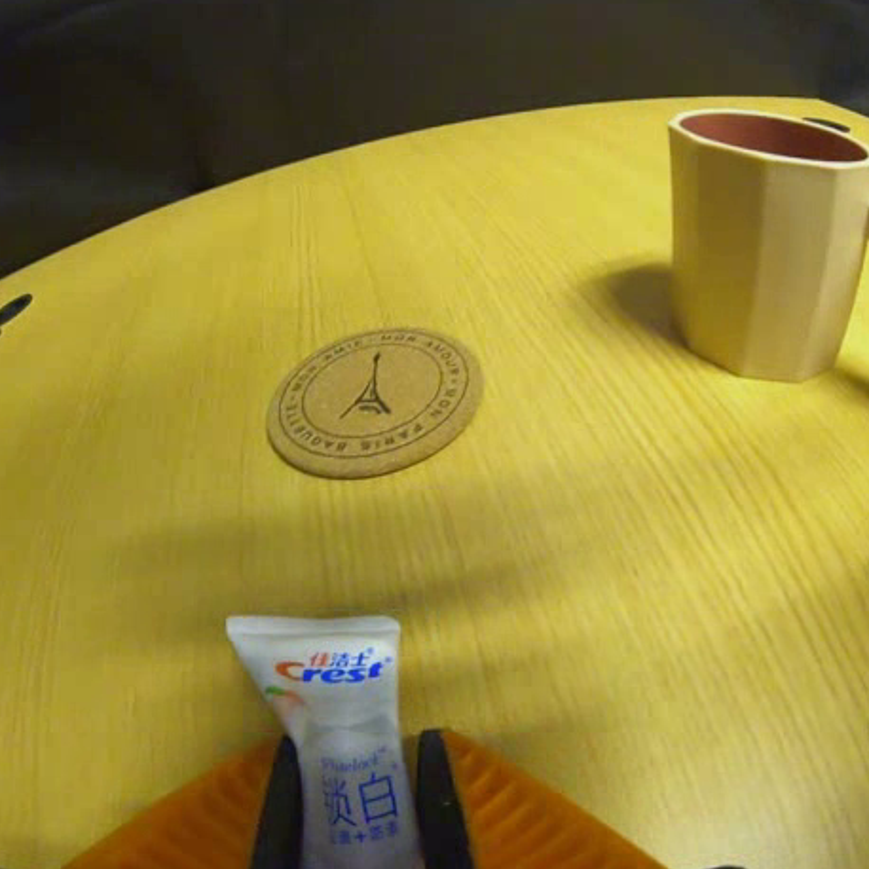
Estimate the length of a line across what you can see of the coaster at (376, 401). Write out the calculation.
True size ≈ 9.3 cm
Edges: (271, 437), (478, 368)
Size in pixels = √((478 − 271)² + (437 − 368)²) = 218 px
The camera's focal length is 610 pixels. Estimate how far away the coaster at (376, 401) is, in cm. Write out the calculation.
Depth = focal length × true size ÷ size in pixels = 610 × 9.3 ÷ 218 = 26.0 cm
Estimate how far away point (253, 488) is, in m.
0.23
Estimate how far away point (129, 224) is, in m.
0.54
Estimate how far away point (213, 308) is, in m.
0.35
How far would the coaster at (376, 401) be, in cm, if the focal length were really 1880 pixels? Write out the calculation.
Depth = focal length × true size ÷ size in pixels = 1880 × 9.3 ÷ 218 = 80.2 cm
